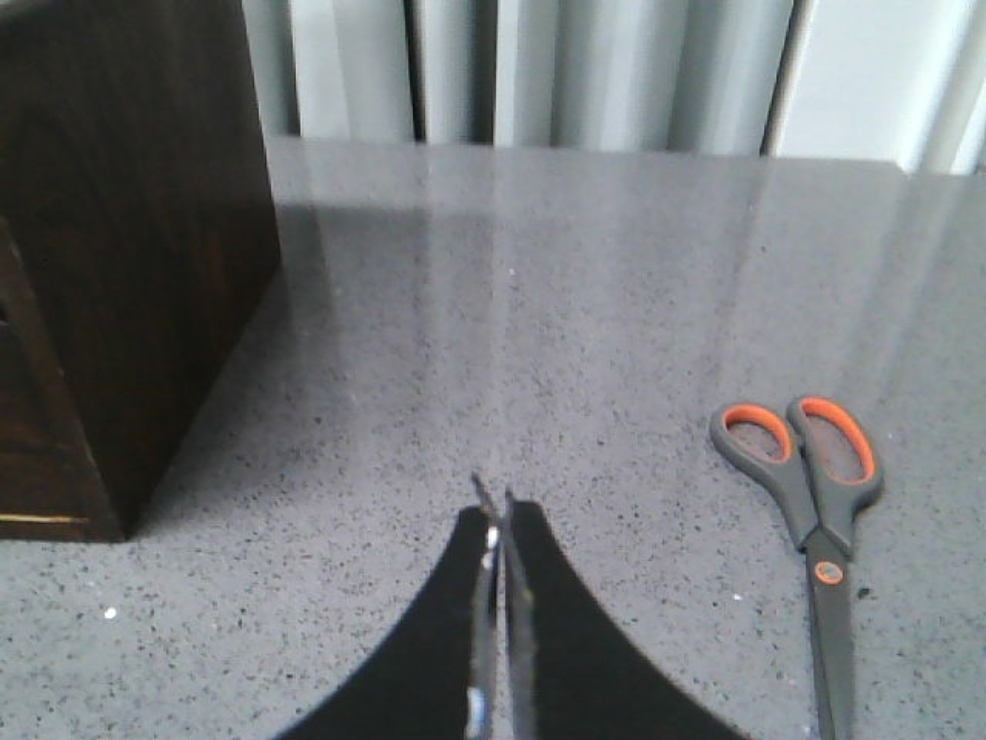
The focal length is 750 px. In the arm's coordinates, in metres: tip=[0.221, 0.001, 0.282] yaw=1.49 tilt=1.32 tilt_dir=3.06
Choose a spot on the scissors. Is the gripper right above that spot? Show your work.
Scissors: at (820, 501)
Where the gripper would land: below the image
Error right in the image ≈ 0.147 m
Error up in the image ≈ 0.164 m
Image right, in the arm's axes = (cos(yaw), sin(yaw)) = (cos(1.49), sin(1.49)) = (0.081, 0.997)
Image up, in the arm's axes = (-sin(yaw), cos(yaw)) = (-0.997, 0.081)
Move = error right × image right + error up × image up = 0.147 × (0.081, 0.997) + 0.164 × (-0.997, 0.081) = (-0.152, 0.160) m
New position = tip + move = (0.221, 0.001) + (-0.152, 0.160) = (0.069, 0.161) m
Distance to move = √((-0.152)² + 0.160²) = 0.221 m
Lined up (within 0.02 m)? 0.221 ≥ 0.02, so no
